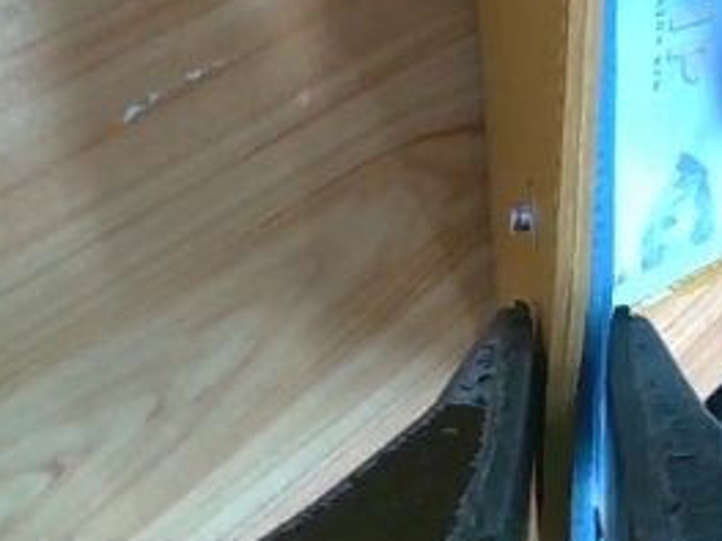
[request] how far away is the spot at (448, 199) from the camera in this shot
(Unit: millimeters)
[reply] around 197mm
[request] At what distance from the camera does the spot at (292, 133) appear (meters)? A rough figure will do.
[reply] around 0.18m
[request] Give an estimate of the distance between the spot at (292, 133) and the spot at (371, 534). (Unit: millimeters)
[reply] around 103mm
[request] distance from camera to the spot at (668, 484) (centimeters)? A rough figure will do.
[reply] around 9cm
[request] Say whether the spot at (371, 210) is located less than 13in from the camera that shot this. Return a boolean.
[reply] true
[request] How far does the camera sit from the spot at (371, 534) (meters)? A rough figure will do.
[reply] around 0.08m
